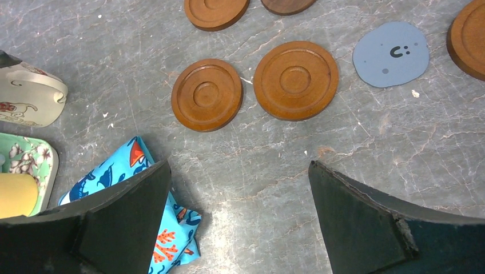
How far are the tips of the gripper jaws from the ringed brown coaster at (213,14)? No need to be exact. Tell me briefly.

Looks like 315 millimetres.

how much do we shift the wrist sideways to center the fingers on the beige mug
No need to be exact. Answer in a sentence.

It's 325 millimetres left.

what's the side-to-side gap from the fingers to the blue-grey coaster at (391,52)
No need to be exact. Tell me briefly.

Close to 187 millimetres right.

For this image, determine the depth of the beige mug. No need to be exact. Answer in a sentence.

That's 383 millimetres.

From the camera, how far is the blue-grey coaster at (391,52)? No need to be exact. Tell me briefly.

Roughly 302 millimetres.

